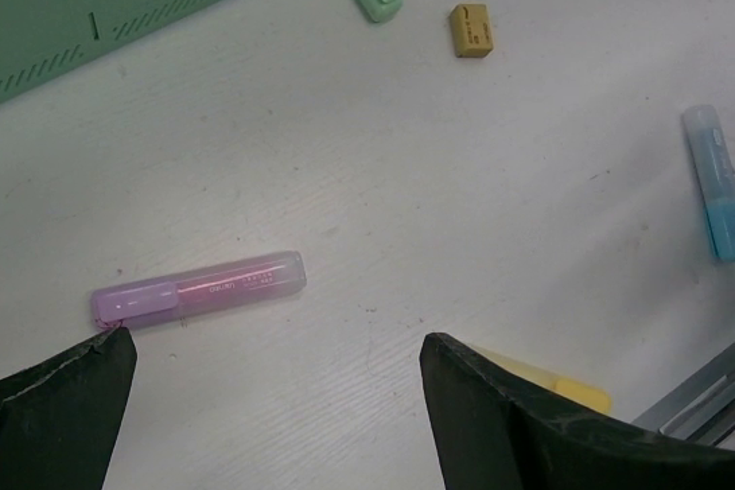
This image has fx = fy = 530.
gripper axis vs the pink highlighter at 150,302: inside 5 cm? No.
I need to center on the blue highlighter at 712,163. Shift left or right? Right.
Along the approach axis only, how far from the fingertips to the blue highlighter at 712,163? 23.1 cm.
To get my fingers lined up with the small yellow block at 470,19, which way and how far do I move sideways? 12.2 cm to the right.
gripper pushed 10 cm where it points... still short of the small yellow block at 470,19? Yes.
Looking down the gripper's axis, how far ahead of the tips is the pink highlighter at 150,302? 8.6 cm.
